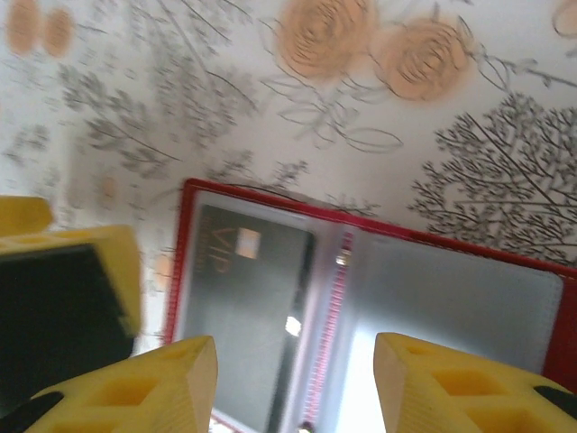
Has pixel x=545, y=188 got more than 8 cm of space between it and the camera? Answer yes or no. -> yes
